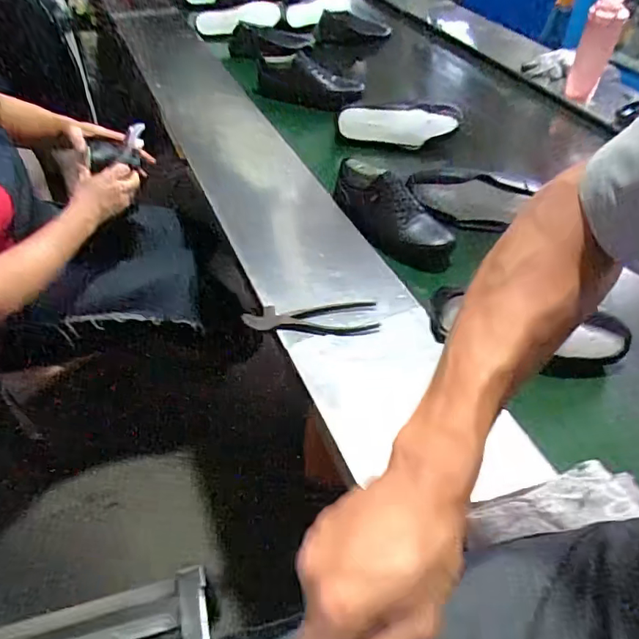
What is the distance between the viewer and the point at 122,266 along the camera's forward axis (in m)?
1.104

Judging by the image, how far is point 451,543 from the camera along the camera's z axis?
0.963ft

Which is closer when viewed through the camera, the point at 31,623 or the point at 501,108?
the point at 31,623

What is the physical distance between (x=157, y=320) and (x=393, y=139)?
0.672 m

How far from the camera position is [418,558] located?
285 mm

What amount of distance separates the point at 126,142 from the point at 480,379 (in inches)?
36.29

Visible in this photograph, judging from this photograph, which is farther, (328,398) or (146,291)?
(146,291)

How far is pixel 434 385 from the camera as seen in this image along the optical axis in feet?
1.122

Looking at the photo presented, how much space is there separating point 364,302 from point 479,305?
454 mm

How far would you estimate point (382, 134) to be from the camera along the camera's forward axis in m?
1.199

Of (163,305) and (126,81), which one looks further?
(126,81)

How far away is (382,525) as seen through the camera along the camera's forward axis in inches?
11.89

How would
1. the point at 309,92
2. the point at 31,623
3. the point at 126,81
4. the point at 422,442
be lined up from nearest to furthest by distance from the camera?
the point at 422,442
the point at 31,623
the point at 309,92
the point at 126,81

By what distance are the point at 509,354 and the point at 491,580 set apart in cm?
20.1

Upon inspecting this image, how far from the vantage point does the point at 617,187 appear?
318 millimetres

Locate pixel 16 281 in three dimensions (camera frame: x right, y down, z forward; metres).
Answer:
(-0.537, -0.067, 0.927)

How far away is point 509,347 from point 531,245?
0.235ft

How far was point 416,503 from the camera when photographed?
302 mm

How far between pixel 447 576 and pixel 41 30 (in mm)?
1945

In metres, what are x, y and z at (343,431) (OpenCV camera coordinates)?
(0.034, 0.160, 0.749)

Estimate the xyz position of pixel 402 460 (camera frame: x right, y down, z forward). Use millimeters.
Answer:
(52, 87, 324)

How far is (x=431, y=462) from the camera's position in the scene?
308mm

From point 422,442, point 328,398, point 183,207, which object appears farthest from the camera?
point 183,207
